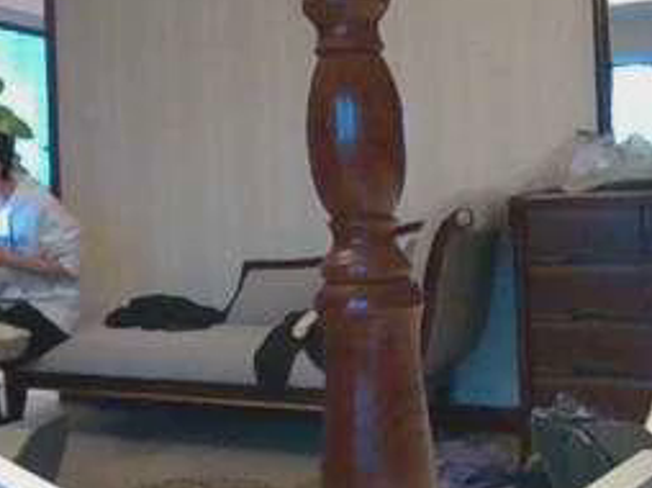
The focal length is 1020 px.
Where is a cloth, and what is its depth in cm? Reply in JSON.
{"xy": [155, 312], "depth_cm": 424.5}
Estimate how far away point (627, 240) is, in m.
3.138
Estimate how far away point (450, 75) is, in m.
3.865
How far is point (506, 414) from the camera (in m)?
3.758
